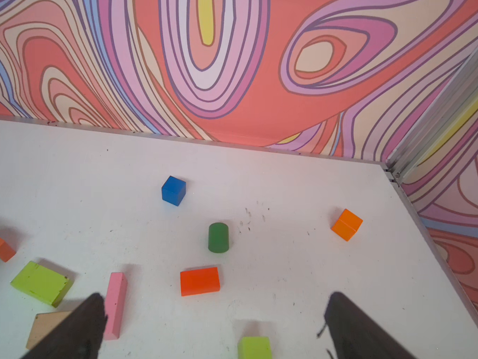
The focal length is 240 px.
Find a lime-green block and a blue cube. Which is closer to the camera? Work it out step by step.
Lime-green block: at (37, 281), depth ~ 29.0 cm
Blue cube: at (173, 190), depth ~ 38.5 cm
Comparison: 29.0 < 38.5
Answer: lime-green block
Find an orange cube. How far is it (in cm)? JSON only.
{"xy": [347, 225], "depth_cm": 37.5}
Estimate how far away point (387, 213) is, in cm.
43.7
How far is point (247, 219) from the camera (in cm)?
39.9
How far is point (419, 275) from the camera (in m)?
0.36
